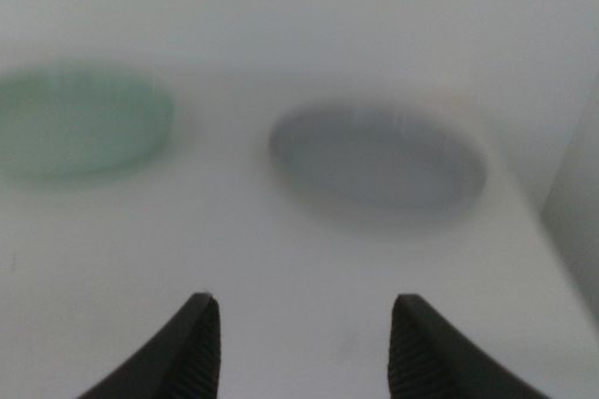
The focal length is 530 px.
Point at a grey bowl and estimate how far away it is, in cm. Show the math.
Location: (378, 164)
Endpoints: (269, 140), (484, 176)
Size in pixels = √((484 - 269)² + (176 - 140)²) = 218 px
True size ≈ 19.9 cm
Depth = focal length × true size / size in pixels = 530 × 19.9 / 218 = 48.4 cm
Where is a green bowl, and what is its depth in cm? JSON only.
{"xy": [60, 119], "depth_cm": 53.9}
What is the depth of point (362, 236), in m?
0.430
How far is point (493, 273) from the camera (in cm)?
40.5
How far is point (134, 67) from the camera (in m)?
0.631
